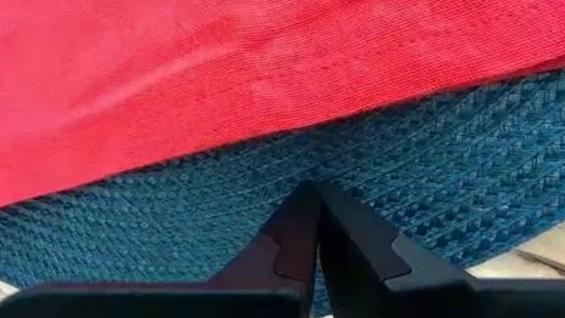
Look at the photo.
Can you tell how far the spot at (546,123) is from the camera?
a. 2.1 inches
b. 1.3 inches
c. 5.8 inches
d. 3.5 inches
d. 3.5 inches
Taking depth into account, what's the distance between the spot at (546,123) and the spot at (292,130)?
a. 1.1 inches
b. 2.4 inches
b. 2.4 inches
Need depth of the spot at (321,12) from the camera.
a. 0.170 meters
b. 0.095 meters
b. 0.095 meters
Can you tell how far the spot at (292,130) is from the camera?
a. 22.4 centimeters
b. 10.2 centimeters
b. 10.2 centimeters
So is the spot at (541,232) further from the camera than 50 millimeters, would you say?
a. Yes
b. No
a. Yes
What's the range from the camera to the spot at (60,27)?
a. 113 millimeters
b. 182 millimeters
a. 113 millimeters
